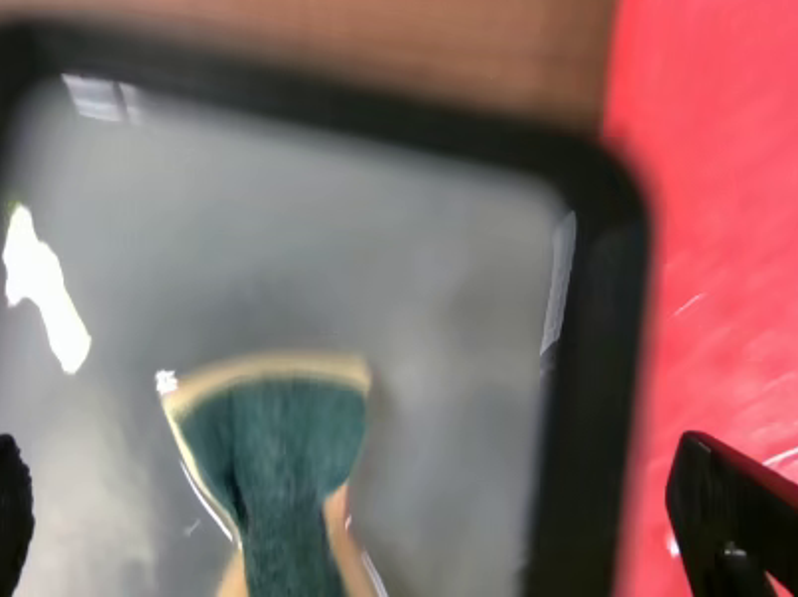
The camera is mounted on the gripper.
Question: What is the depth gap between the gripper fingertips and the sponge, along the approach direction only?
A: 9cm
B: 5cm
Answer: B

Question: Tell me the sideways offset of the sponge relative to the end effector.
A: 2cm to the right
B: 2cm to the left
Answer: B

